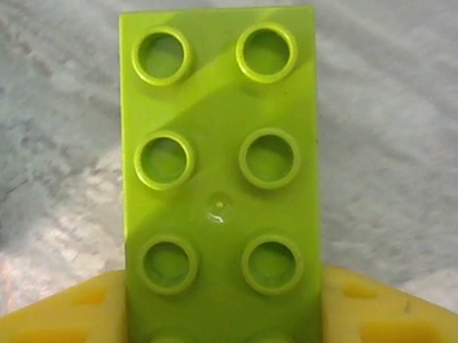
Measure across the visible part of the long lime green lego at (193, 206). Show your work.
Physical size ≈ 3.1 cm
Opposite edges: (124, 209), (318, 203)
Size in the image = √((318 − 124)² + (209 − 203)²) = 194 px
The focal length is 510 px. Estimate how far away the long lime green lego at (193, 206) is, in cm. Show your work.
Distance = focal length × physical size ÷ size in the image = 510 × 3.1 ÷ 194 = 8.1 cm
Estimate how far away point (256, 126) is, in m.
0.080
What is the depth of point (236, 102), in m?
0.081
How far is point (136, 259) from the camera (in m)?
0.081
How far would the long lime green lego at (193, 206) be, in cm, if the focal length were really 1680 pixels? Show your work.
Distance = focal length × physical size ÷ size in the image = 1680 × 3.1 ÷ 194 = 26.8 cm
